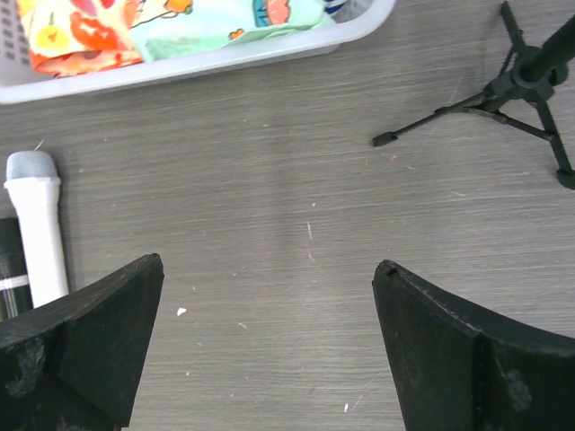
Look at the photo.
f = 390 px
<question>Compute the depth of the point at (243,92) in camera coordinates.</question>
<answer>385 mm</answer>
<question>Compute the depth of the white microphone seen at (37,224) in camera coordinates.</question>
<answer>374 mm</answer>
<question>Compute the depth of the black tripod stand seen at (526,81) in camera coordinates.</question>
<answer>268 mm</answer>
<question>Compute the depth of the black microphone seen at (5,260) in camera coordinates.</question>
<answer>374 mm</answer>
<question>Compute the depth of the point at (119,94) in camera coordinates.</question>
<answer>402 mm</answer>
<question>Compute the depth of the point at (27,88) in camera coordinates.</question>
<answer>299 mm</answer>
